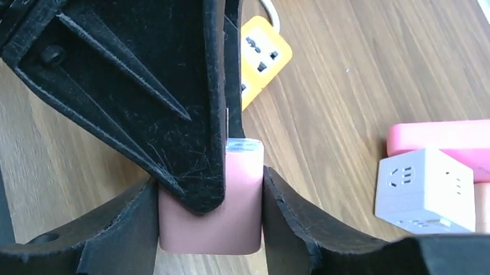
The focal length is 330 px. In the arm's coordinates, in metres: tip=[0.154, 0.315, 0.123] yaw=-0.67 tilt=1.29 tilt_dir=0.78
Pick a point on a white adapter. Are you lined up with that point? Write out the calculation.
White adapter: pixel (425, 197)
Spot straight below the gripper: (212, 176)
Error right in the picture ≈ 0.207 m
Error up in the picture ≈ 0.014 m (as if seen from straight overhead; perspective puts the point's pixel below the landing spot)
Picture right, in the arm's axes = (cos(yaw), sin(yaw)) = (cos(-0.67), sin(-0.67)) = (0.784, -0.621)
Picture up, in the arm's axes = (-sin(yaw), cos(yaw)) = (0.621, 0.784)
Move = error right * picture right + error up * picture up = 0.207 * (0.784, -0.621) + 0.014 * (0.621, 0.784) = (0.171, -0.118) m
Target = tip + move = (0.154, 0.315) + (0.171, -0.118) = (0.325, 0.197) m
Length of the move = sqrt(0.171^2 + (-0.118)^2) = 0.208 m
Lined up (within 0.02 m)? 0.208 >= 0.02, so no
